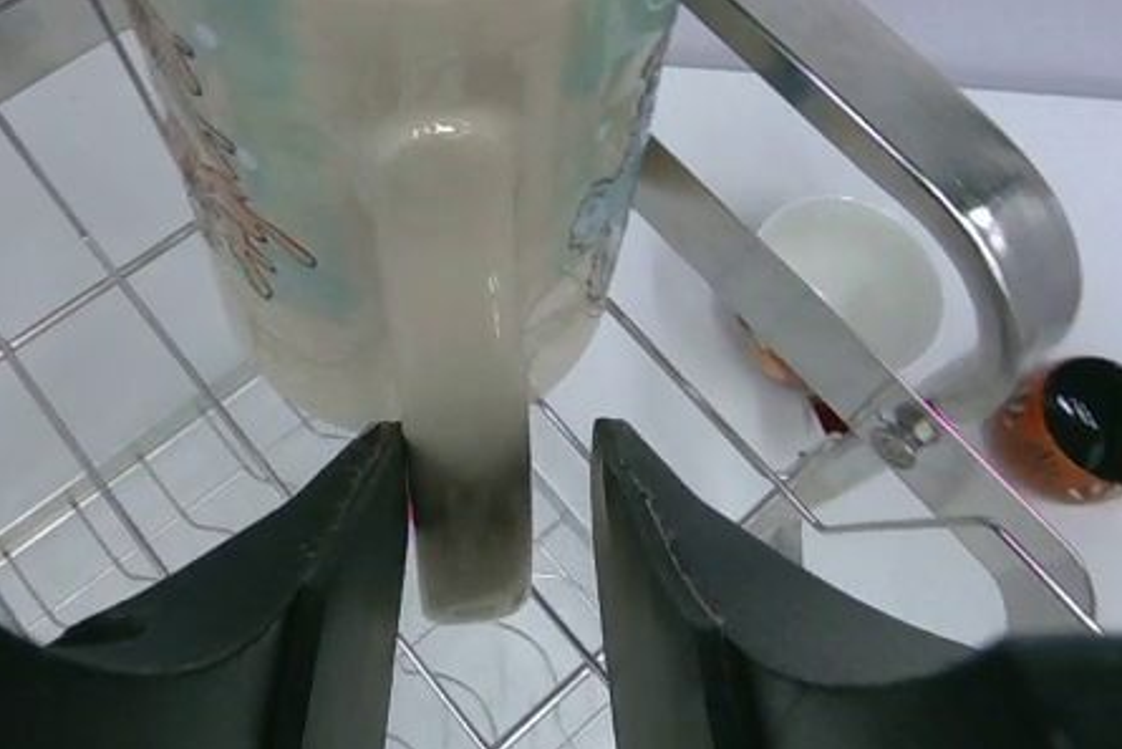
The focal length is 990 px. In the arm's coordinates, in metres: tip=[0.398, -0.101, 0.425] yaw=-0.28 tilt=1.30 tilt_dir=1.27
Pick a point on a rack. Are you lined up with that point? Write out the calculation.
Rack: pixel (883, 142)
Going straight down, the gripper lands at: (498, 446)
Gap right in the image ≈ 0.063 m
Gap up in the image ≈ 0.050 m
Image right, in the arm's axes = (cos(yaw), sin(yaw)) = (cos(-0.28), sin(-0.28)) = (0.961, -0.276)
Image up, in the arm's axes = (-sin(yaw), cos(yaw)) = (0.276, 0.961)
Move = gap right × image right + gap up × image up = 0.063 × (0.961, -0.276) + 0.050 × (0.276, 0.961) = (0.074, 0.031) m
New position = tip + move = (0.398, -0.101) + (0.074, 0.031) = (0.472, -0.070) m
Length of the move = √(0.074² + 0.031²) = 0.080 m
Lined up (within 0.02 m)? 0.080 ≥ 0.02, so no
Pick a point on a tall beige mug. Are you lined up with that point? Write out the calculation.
Tall beige mug: pixel (404, 16)
Going straight down, the gripper lands at: (498, 446)
Gap right in the image ≈ -0.015 m
Gap up in the image ≈ 0.024 m
Image right, in the arm's axes = (cos(yaw), sin(yaw)) = (cos(-0.28), sin(-0.28)) = (0.961, -0.276)
Image up, in the arm's axes = (-sin(yaw), cos(yaw)) = (0.276, 0.961)
Move = gap right × image right + gap up × image up = -0.015 × (0.961, -0.276) + 0.024 × (0.276, 0.961) = (-0.008, 0.027) m
New position = tip + move = (0.398, -0.101) + (-0.008, 0.027) = (0.390, -0.074) m
Length of the move = √((-0.008)² + 0.027²) = 0.028 m
Lined up (within 0.02 m)? 0.028 ≥ 0.02, so no
